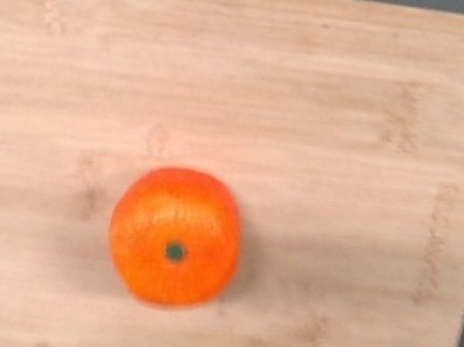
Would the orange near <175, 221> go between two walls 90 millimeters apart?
Yes
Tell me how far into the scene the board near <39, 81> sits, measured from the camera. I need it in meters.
0.350 meters, roughly.
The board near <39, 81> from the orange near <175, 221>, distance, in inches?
~4.3 inches
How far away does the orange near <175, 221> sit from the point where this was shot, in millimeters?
About 310 millimeters.
